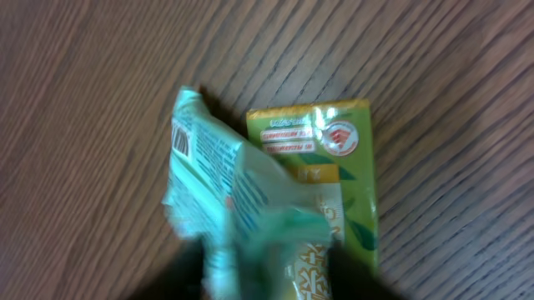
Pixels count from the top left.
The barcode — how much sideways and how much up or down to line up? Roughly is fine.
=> left 5 cm, up 2 cm
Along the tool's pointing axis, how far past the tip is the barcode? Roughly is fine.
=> 7 cm
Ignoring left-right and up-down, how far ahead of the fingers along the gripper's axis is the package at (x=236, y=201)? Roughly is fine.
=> 1 cm
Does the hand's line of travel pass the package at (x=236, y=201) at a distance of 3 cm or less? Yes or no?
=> yes
